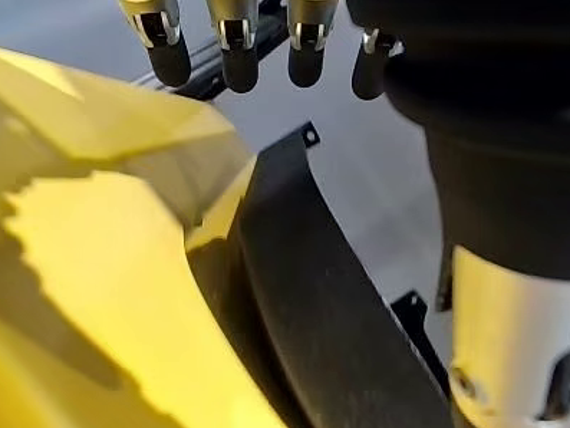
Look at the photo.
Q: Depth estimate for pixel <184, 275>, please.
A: 0.133 m.
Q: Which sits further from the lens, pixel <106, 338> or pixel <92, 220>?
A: Pixel <92, 220>.
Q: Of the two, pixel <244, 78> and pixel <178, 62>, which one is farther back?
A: Pixel <244, 78>.
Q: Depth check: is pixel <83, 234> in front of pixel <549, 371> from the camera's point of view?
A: No.
